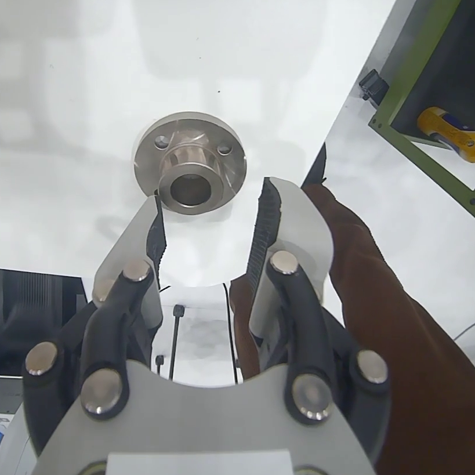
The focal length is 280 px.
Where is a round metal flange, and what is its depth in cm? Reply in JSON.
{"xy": [189, 156], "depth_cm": 12.3}
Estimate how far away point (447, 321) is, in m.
1.578
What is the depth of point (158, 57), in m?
0.112
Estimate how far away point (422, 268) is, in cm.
124.9
